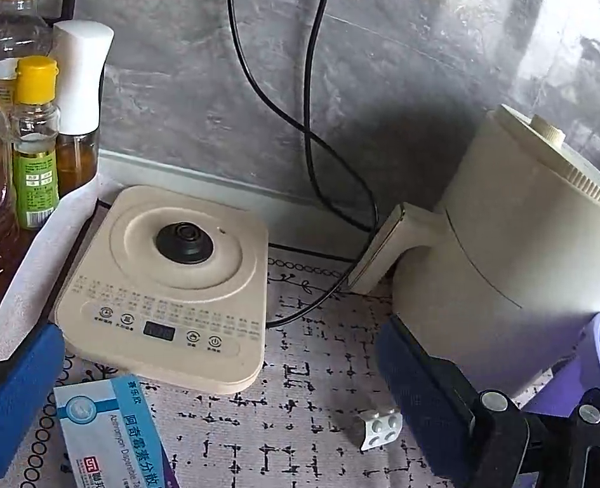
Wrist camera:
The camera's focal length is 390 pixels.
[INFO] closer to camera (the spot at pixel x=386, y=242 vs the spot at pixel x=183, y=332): spot at pixel x=183, y=332
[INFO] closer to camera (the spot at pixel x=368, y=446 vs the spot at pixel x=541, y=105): spot at pixel x=368, y=446
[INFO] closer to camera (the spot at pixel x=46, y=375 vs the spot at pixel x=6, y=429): spot at pixel x=6, y=429
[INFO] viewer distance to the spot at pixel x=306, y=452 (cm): 28.4
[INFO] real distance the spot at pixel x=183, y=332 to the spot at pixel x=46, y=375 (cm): 21.2
